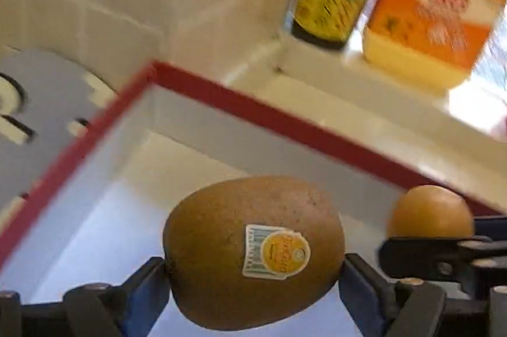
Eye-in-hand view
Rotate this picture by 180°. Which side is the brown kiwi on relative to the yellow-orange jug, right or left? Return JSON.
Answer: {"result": "right"}
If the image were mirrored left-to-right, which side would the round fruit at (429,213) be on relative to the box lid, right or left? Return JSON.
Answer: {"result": "left"}
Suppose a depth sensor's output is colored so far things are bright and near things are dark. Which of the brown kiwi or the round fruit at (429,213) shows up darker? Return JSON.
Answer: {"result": "the brown kiwi"}
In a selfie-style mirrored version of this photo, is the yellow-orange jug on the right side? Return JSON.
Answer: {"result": "no"}
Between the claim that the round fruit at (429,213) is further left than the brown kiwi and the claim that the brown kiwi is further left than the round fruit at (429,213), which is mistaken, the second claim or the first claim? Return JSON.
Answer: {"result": "the first claim"}
